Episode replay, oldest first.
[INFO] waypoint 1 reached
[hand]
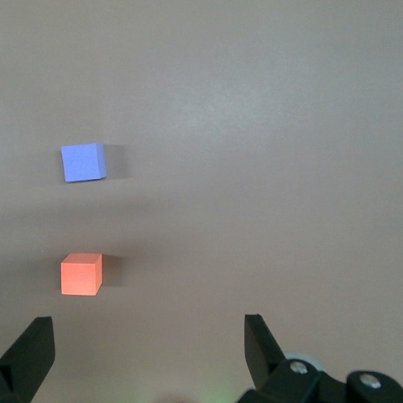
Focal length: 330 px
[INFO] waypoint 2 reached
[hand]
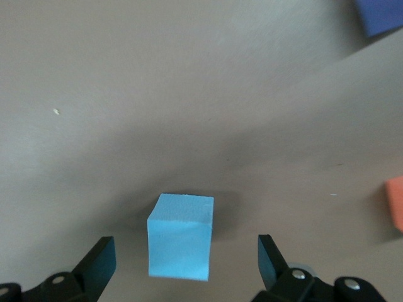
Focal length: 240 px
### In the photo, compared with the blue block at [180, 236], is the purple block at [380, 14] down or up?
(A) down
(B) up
B

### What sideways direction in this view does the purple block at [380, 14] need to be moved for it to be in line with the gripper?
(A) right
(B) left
B

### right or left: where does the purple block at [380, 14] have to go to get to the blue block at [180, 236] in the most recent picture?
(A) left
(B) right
A

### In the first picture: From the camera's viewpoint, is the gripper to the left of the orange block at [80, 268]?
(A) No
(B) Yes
A

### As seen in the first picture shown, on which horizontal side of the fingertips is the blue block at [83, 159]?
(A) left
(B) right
A

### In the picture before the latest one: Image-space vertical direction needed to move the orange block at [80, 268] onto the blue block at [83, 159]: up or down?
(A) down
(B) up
B

